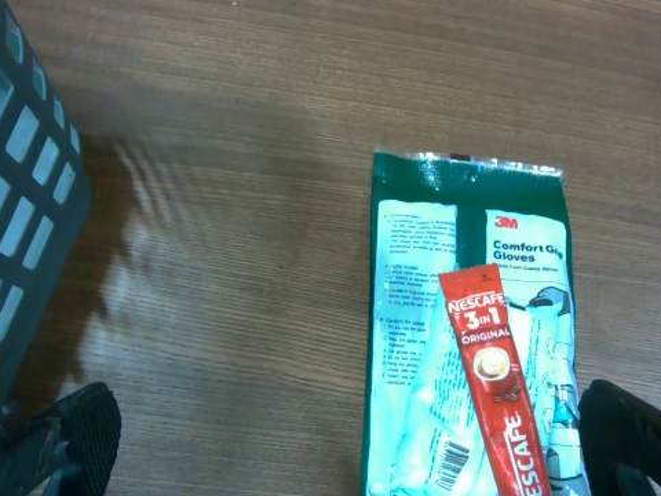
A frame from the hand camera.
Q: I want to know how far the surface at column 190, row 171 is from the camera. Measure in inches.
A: 11.9
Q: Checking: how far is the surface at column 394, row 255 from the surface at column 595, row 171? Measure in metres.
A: 0.176
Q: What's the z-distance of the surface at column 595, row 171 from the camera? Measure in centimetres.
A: 32.3
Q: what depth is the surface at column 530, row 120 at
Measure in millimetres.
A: 335
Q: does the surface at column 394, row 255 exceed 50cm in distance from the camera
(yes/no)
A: no
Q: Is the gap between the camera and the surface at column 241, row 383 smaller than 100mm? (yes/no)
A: no
